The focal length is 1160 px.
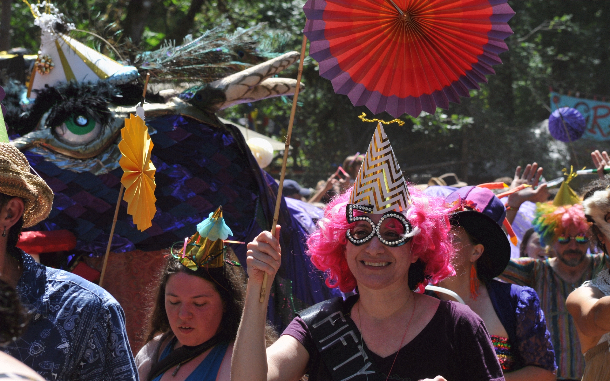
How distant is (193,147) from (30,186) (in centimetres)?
287

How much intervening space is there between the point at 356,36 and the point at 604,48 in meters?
31.2

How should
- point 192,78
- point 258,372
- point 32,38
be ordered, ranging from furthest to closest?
point 32,38 > point 192,78 > point 258,372

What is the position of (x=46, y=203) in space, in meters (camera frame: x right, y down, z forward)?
(-0.86, 0.04, 3.85)

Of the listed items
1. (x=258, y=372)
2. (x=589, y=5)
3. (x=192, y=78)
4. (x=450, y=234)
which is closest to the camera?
(x=258, y=372)

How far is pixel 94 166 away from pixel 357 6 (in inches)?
105

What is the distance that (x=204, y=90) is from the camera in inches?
261

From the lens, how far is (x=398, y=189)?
4.04 metres

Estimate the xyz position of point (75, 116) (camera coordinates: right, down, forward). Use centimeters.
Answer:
(-122, -40, 616)

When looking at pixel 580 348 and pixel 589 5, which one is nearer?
pixel 580 348

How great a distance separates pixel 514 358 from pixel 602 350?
0.38 metres

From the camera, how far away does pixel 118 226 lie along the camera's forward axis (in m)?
6.08

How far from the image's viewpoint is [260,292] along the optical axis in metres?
3.57

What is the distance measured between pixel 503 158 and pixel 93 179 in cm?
2051

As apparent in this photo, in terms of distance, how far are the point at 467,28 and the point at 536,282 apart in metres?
3.97

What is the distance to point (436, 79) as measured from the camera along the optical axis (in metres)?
4.04

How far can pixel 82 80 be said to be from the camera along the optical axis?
21.1 feet

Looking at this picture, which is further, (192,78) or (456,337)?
(192,78)

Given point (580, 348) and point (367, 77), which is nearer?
point (367, 77)

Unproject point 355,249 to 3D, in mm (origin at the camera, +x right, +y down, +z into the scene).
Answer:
(172, 201, 3977)

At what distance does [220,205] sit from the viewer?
243 inches

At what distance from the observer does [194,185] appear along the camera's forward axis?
623 centimetres

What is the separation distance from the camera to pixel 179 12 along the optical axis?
76.8 feet
